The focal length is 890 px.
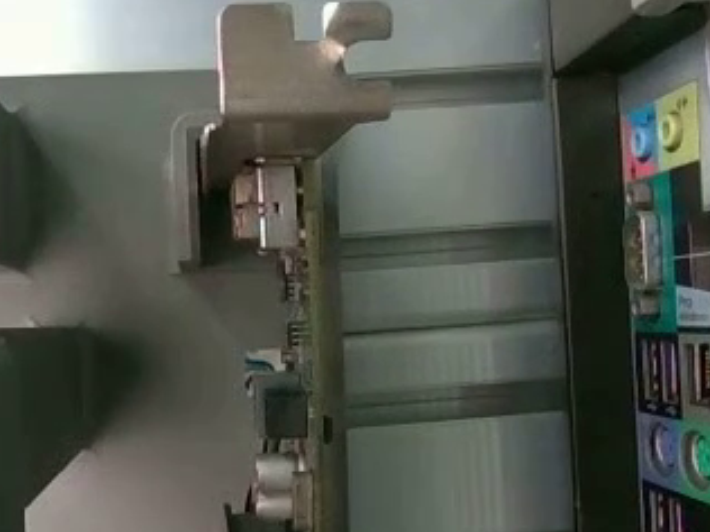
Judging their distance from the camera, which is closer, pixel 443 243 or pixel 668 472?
pixel 668 472

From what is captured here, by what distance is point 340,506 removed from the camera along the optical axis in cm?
21.9

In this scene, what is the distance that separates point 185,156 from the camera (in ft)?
0.587

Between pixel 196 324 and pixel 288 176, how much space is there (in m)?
0.080

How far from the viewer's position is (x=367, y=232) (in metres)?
0.229

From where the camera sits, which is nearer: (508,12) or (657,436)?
(657,436)

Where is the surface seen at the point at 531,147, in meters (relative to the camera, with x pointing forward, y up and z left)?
(0.234, 0.029, -0.043)

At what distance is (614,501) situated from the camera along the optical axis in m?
0.215

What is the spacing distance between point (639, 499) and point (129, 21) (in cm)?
17.0

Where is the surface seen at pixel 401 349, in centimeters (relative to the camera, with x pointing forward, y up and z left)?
(22.8, -2.1, -1.1)

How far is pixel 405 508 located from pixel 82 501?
82mm

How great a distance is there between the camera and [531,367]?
0.232 meters

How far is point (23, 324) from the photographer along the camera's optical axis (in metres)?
0.210

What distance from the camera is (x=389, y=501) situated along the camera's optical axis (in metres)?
0.226

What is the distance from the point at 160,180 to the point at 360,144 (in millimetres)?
51

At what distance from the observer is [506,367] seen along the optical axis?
0.760ft

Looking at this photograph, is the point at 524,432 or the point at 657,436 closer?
the point at 657,436
